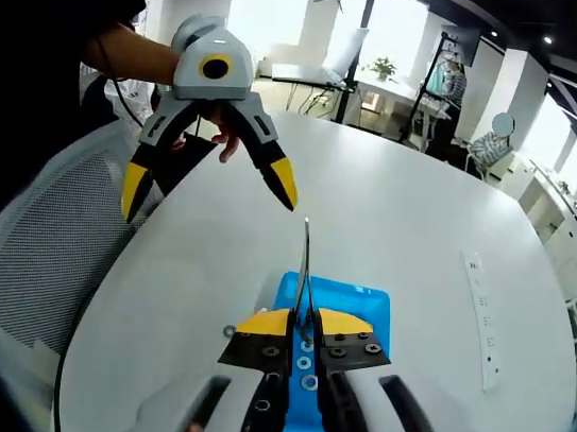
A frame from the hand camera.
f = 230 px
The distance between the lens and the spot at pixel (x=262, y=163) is 0.208 meters.
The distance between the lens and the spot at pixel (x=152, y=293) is 0.233 meters.
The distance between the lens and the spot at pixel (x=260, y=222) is 0.346 meters.
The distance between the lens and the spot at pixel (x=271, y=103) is 2.848 meters.
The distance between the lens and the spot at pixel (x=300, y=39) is 3.047 meters.
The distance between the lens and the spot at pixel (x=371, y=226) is 0.373 meters.
